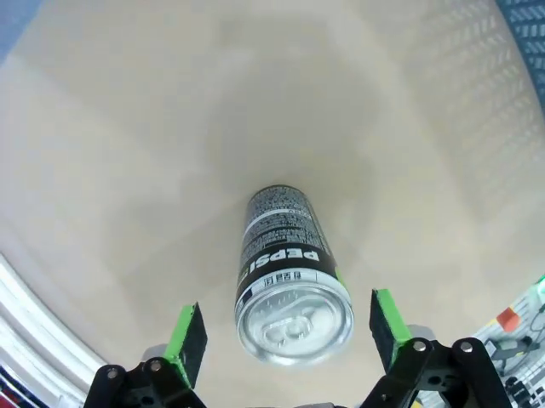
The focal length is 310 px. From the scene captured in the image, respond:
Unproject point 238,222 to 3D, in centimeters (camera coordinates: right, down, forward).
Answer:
(-3.5, 0.2, 25.9)

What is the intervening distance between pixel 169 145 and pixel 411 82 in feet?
0.67

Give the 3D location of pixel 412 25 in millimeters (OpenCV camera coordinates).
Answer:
(109, -158, 200)

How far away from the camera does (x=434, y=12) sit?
19.4 centimetres

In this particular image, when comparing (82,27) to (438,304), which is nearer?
(82,27)

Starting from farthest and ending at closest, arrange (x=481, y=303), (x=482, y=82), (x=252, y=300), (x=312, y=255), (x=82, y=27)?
1. (x=481, y=303)
2. (x=482, y=82)
3. (x=82, y=27)
4. (x=312, y=255)
5. (x=252, y=300)

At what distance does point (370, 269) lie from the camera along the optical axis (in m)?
0.29

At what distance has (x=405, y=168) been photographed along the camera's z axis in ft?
0.82

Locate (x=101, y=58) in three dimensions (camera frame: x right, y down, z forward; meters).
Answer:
(-0.143, -0.130, 0.196)

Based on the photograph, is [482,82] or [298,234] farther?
[482,82]

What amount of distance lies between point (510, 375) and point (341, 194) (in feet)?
2.83

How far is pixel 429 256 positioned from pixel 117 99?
32.0 centimetres

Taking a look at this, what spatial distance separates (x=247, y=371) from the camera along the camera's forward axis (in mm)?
333

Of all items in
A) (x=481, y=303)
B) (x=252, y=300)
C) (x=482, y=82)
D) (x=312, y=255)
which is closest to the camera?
(x=252, y=300)

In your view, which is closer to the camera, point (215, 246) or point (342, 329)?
point (342, 329)

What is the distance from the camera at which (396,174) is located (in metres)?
0.25

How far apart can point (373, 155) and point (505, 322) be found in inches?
16.81

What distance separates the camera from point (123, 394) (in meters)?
0.09

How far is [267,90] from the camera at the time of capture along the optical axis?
218mm

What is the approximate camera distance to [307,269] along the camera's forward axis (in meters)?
0.14

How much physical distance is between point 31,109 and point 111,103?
0.09 metres

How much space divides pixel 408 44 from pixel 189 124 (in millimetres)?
188

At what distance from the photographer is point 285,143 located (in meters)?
0.23
